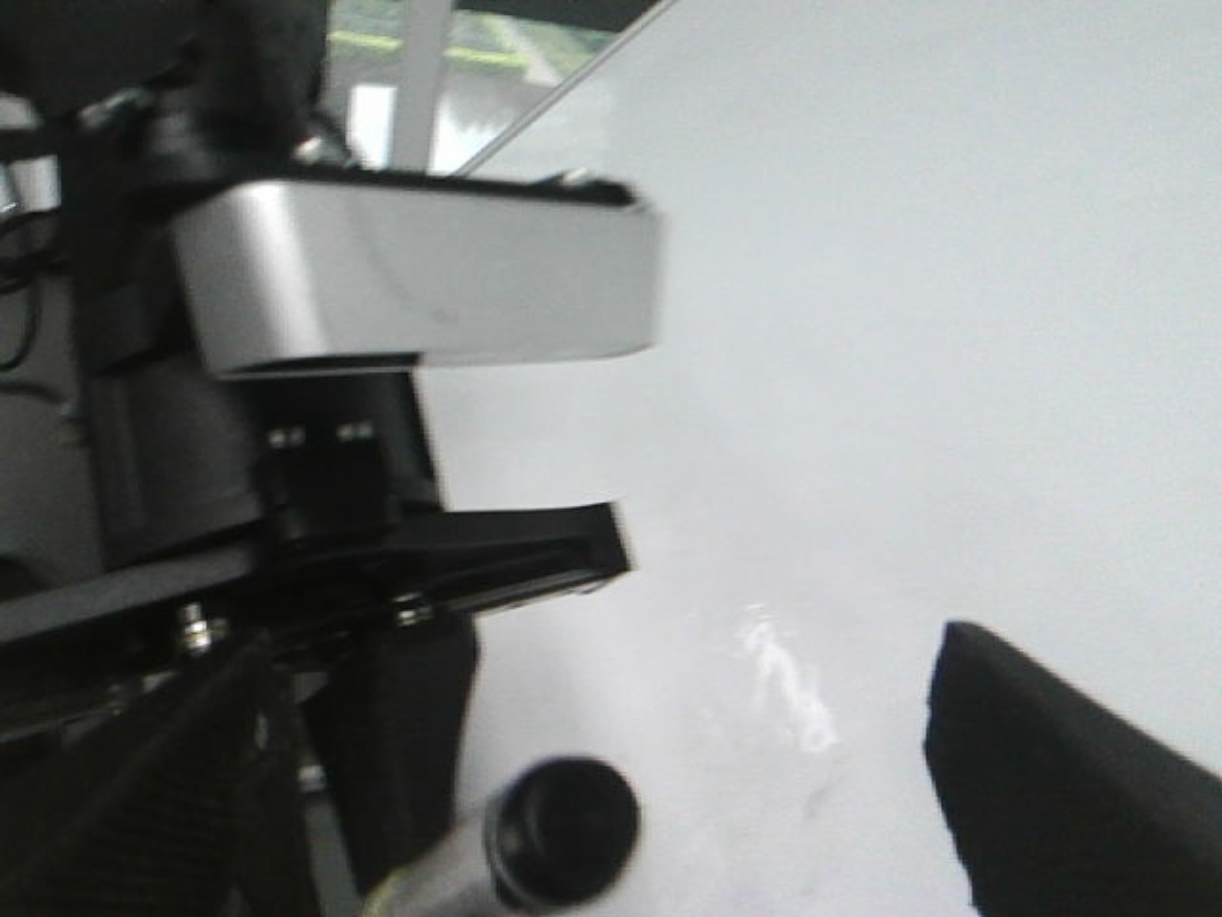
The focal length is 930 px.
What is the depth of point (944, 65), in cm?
50.5
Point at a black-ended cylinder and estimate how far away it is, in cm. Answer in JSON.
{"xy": [558, 831], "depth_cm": 11.2}
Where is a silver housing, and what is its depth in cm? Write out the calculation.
Position in the image: (422, 268)
Endpoints: (181, 271), (660, 252)
Size in pixels = √((660 - 181)² + (271 - 252)²) = 479 px
Actual size ≈ 6.9 cm
Depth = focal length · actual size / size in pixels = 930 · 6.9 / 479 = 13.4 cm
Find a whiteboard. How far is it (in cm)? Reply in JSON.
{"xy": [917, 287], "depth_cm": 43.7}
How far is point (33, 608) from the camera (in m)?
0.146
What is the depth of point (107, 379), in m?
0.169
